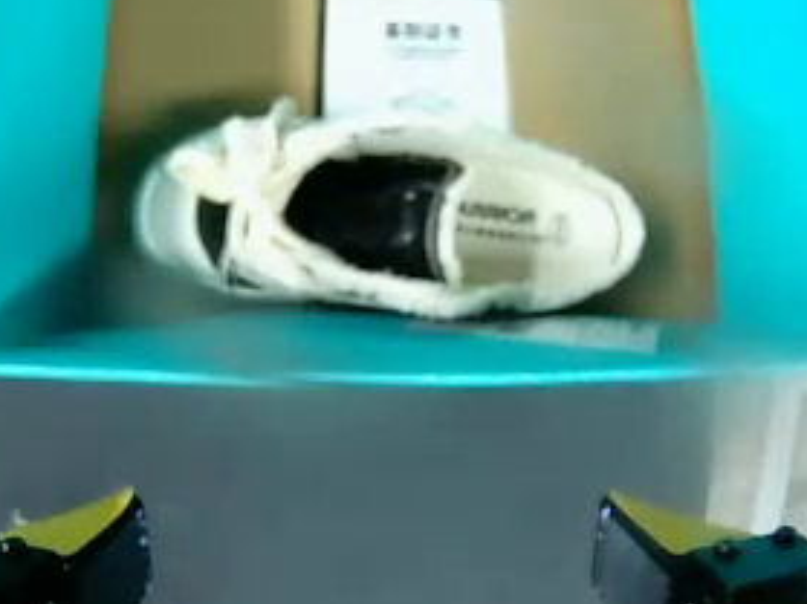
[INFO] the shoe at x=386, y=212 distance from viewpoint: 27.2 centimetres
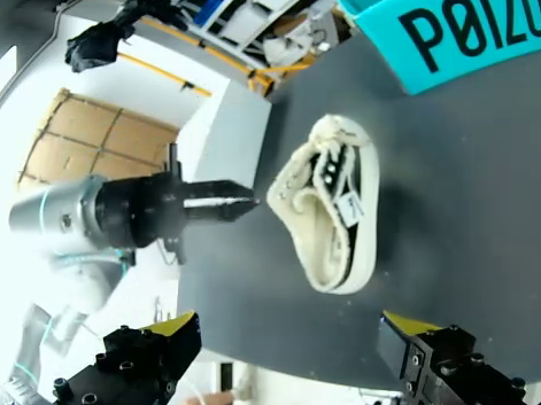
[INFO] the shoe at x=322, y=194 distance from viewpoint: 25.4 centimetres
